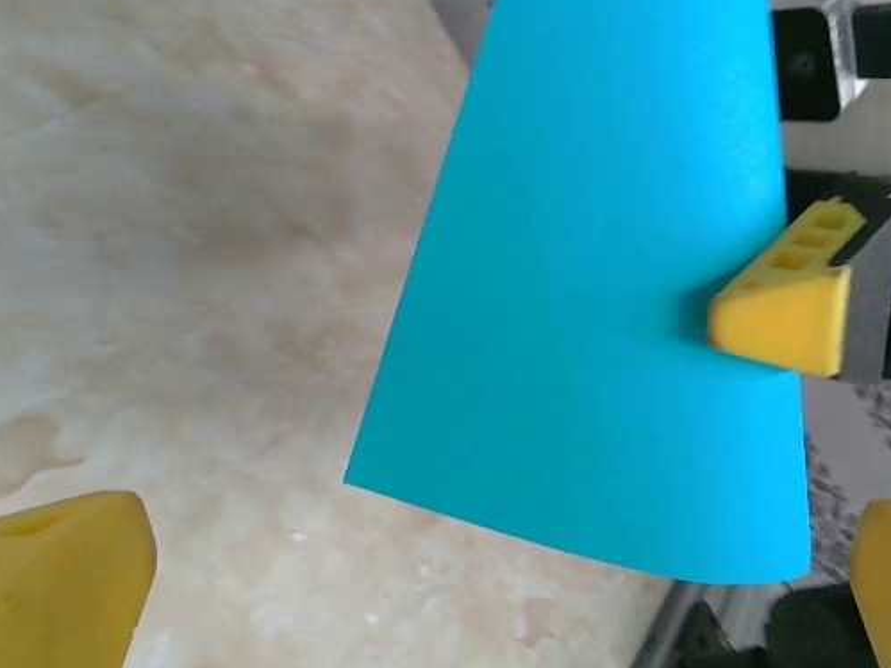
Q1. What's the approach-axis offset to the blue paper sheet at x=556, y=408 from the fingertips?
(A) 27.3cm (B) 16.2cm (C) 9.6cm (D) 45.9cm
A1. (C) 9.6cm

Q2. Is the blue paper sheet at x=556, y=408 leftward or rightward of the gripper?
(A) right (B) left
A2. (A) right

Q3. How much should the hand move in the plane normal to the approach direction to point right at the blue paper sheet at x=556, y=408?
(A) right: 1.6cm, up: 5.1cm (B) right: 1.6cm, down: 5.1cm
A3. (B) right: 1.6cm, down: 5.1cm

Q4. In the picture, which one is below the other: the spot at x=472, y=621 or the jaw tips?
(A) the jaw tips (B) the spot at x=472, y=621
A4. (B) the spot at x=472, y=621

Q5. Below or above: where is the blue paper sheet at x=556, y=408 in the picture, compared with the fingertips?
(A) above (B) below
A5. (A) above

